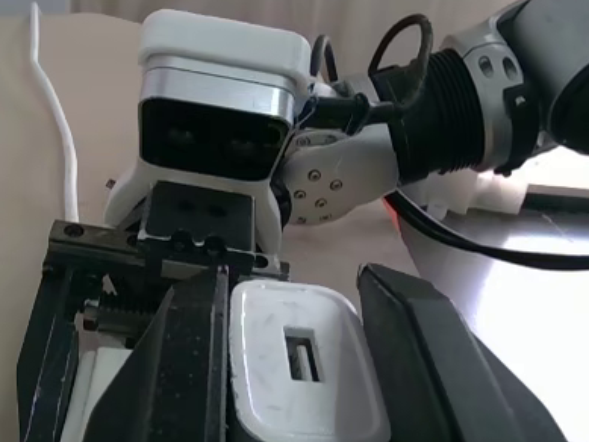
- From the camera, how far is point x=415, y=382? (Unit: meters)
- around 0.07 m
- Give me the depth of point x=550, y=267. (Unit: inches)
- around 13 in
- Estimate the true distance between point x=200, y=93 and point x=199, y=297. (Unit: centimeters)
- around 9 cm
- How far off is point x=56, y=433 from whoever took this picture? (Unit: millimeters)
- around 148 mm
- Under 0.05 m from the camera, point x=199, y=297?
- nope
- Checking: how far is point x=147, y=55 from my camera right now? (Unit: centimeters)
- around 17 cm
